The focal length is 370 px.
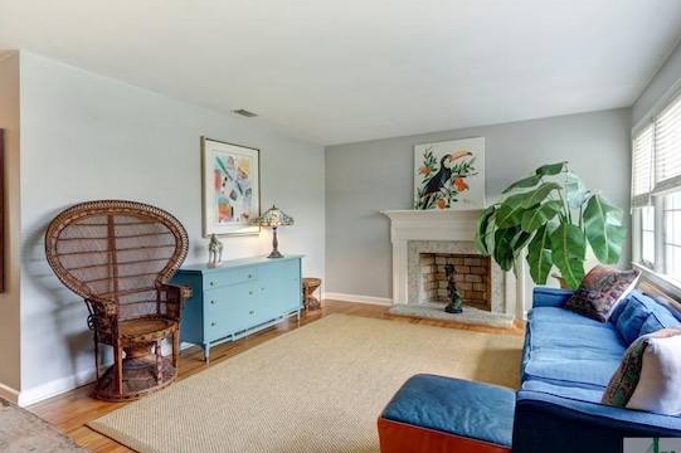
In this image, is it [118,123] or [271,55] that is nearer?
[271,55]

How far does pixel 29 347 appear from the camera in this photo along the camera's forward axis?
2.63m

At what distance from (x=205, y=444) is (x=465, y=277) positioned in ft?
13.4

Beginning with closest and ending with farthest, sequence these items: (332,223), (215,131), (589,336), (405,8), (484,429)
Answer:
(484,429), (405,8), (589,336), (215,131), (332,223)

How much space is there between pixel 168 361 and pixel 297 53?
264cm

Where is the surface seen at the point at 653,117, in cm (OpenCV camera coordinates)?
(264, -92, 307)

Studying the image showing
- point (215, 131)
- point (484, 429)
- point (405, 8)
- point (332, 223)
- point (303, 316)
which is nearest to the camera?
point (484, 429)

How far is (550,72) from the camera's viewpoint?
9.63 feet

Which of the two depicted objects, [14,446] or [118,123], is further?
[118,123]

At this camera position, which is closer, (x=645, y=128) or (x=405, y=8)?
(x=405, y=8)

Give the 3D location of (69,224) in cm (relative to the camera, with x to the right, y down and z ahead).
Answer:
(-189, -1, 268)

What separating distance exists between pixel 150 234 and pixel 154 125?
1.01 metres

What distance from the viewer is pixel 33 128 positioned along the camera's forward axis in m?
2.63

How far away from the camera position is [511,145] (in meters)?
4.51

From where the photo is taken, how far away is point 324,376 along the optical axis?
2927 millimetres

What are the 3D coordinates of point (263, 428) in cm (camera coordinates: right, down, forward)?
(-45, 118, 222)

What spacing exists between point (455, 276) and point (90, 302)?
4.20 meters

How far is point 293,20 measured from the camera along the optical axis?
2158 millimetres

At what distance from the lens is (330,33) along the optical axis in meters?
2.30

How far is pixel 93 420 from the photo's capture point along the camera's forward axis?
2.33 meters

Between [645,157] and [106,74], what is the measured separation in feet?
15.7

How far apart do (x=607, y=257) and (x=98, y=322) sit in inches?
161

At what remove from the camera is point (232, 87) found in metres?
3.25
